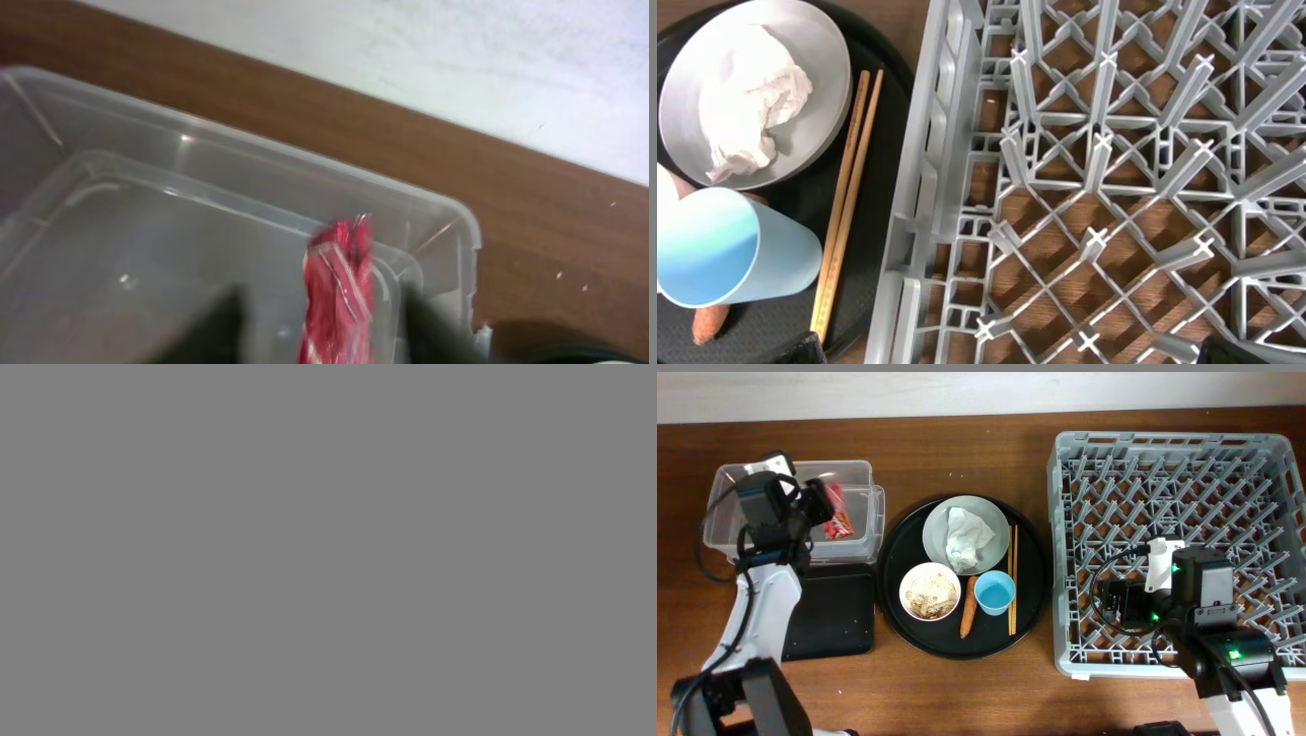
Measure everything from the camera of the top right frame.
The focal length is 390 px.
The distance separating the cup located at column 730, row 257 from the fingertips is 12 inches.
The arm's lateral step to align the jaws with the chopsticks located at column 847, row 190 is 5 inches to the left.
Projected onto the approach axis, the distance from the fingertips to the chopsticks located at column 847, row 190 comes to 9 inches.
